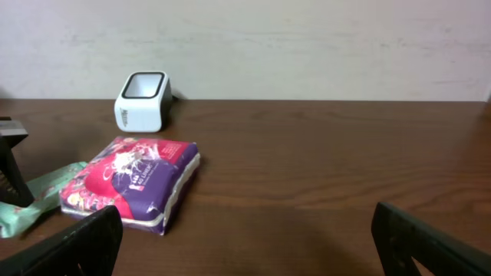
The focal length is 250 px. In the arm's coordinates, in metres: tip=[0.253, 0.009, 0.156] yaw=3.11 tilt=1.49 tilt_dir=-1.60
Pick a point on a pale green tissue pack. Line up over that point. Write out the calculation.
Pale green tissue pack: at (18, 218)
Going straight down, the gripper lands: below the picture
Offset right in the picture ≈ -0.248 m
Offset up in the picture ≈ 0.122 m
Picture right, in the arm's axes = (cos(yaw), sin(yaw)) = (cos(3.11), sin(3.11)) = (-1.000, 0.032)
Picture up, in the arm's axes = (-sin(yaw), cos(yaw)) = (-0.032, -1.000)
Move = offset right · picture right + offset up · picture up = -0.248 · (-1.000, 0.032) + 0.122 · (-0.032, -1.000) = (0.244, -0.130) m
New position = tip + move = (0.253, 0.009) + (0.244, -0.130) = (0.497, -0.121) m
Length of the move = √(0.244² + (-0.130)²) = 0.276 m
Lined up before moving (within 0.02 m)? 0.276 ≥ 0.02, so no
